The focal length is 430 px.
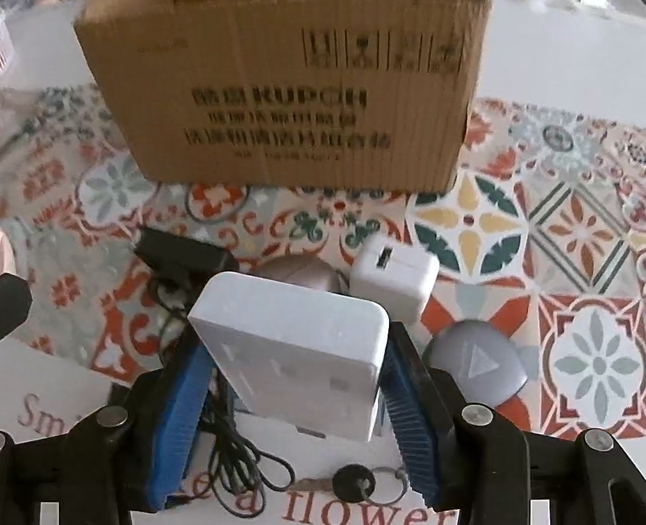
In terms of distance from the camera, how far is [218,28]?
0.618 ft

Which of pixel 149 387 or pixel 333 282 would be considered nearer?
pixel 149 387

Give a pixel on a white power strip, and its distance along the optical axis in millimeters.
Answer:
(296, 357), 102 millimeters

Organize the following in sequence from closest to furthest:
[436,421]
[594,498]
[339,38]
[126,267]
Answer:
1. [594,498]
2. [436,421]
3. [339,38]
4. [126,267]

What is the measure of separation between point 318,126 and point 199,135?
0.262 ft

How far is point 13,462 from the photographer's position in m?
0.061

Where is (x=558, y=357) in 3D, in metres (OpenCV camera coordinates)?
(0.145, 0.061, 0.232)

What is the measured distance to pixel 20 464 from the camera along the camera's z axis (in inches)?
2.46

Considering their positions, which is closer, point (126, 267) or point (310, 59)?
point (310, 59)

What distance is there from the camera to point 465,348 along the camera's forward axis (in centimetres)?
21.4

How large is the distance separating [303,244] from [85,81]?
0.353 m

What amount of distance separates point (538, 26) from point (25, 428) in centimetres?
64.9

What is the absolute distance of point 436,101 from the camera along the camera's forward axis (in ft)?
0.710

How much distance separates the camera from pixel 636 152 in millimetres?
313

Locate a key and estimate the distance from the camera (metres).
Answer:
(355, 482), 0.201 metres

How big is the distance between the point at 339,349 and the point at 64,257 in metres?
0.279

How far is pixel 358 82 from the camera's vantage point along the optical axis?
21.3cm

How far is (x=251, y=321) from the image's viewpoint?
0.327 ft

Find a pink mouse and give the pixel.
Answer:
(300, 274)

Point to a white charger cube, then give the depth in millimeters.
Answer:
(394,278), 218 millimeters

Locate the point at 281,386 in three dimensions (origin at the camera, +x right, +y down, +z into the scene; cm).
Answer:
(-1.1, 3.6, 11.9)
